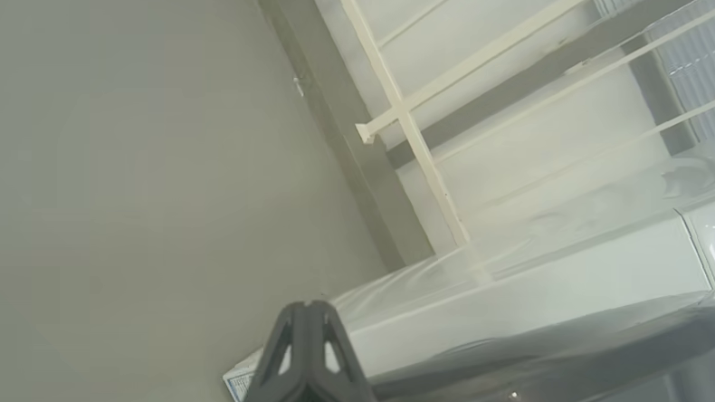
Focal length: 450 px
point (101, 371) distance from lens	54 centimeters.
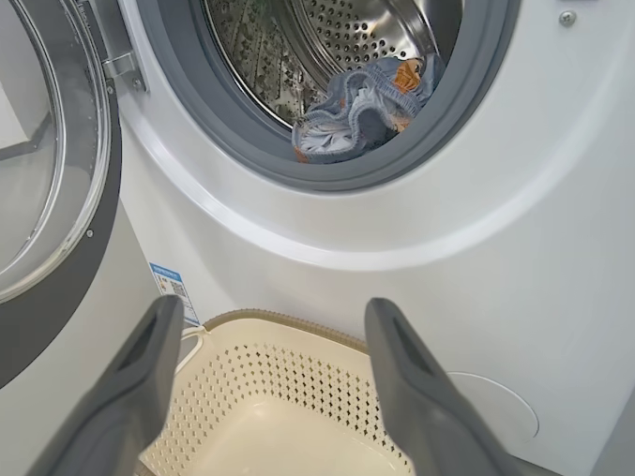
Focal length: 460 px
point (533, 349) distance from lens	37 centimeters.
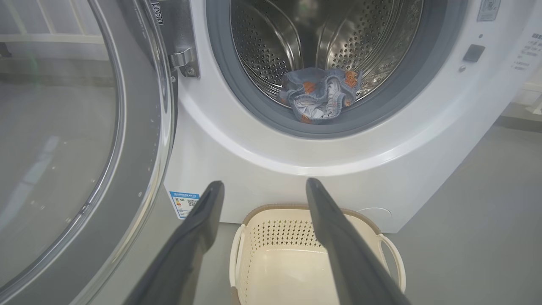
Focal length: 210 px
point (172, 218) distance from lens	50 centimeters.
